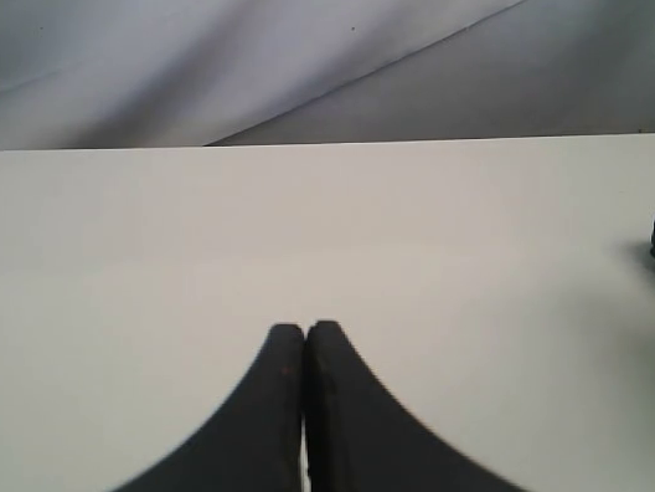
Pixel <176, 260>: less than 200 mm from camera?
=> no
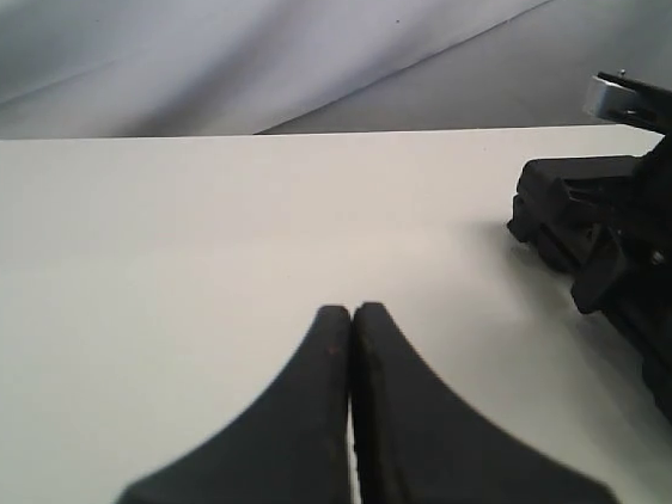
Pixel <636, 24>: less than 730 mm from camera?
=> no
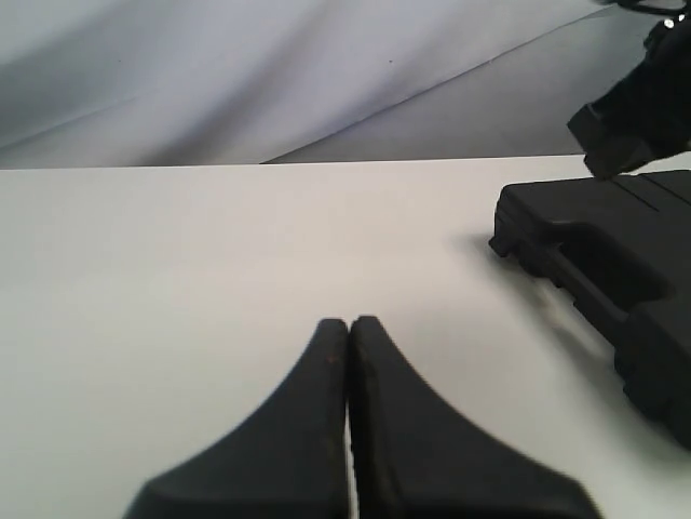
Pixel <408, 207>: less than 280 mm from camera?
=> no
